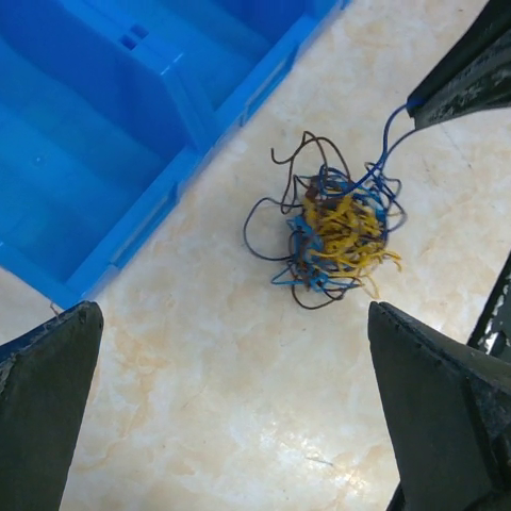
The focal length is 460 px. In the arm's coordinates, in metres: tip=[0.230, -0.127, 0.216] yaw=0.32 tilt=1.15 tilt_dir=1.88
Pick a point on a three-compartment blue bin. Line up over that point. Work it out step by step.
Three-compartment blue bin: at (42, 111)
Spot straight below the gripper: (224, 356)
Offset right in the image ≈ -0.153 m
Offset up in the image ≈ 0.194 m
Image right, in the arm's axes = (cos(yaw), sin(yaw)) = (cos(0.32), sin(0.32)) = (0.949, 0.315)
Image up, in the arm's axes = (-sin(yaw), cos(yaw)) = (-0.315, 0.949)
Move = offset right × image right + offset up × image up = -0.153 × (0.949, 0.315) + 0.194 × (-0.315, 0.949) = (-0.206, 0.136) m
Goal = tip + move = (0.230, -0.127) + (-0.206, 0.136) = (0.024, 0.009) m
Length of the move = √((-0.206)² + 0.136²) = 0.247 m
Lined up before the move (within 0.02 m)? 0.247 ≥ 0.02, so no
